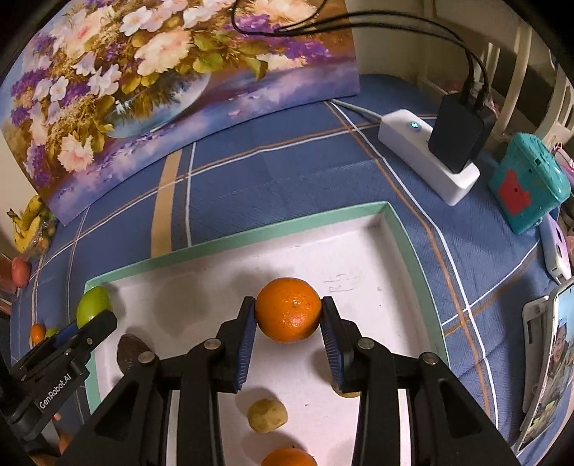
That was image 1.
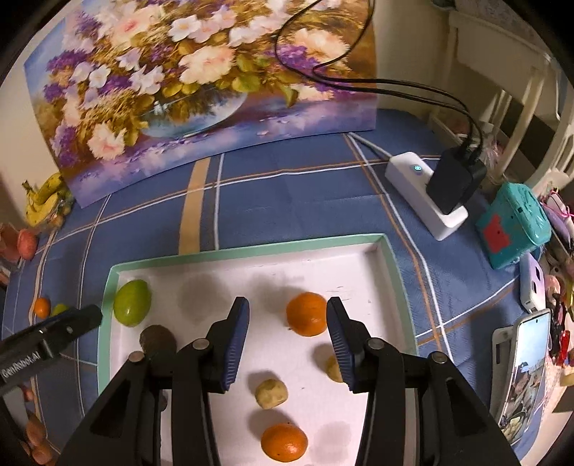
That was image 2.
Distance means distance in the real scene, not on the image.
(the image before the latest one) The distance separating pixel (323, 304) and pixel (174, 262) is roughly 4.7 inches.
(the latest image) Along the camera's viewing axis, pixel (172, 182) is 11.3 inches out.
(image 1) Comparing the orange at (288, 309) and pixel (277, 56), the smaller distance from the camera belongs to the orange at (288, 309).
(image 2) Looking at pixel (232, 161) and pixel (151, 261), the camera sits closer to pixel (151, 261).
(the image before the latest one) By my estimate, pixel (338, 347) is 2.9 inches from the camera.
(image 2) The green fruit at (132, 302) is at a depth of 6.7 inches.
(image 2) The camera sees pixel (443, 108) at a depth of 12.2 inches.
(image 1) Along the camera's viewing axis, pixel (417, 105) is 9.4 inches out.
